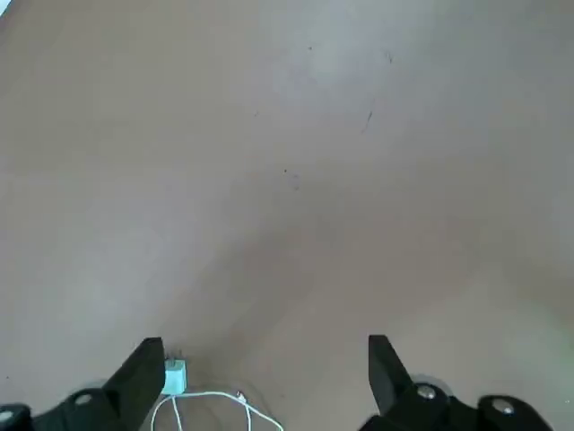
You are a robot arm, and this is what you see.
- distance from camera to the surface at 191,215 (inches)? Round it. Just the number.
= 19
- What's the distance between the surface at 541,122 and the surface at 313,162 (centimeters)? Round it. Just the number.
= 30
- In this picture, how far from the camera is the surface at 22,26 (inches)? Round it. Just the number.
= 17
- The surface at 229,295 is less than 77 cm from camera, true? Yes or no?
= Yes
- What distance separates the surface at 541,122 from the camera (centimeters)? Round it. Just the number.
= 44
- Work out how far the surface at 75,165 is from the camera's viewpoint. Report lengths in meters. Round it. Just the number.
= 0.47
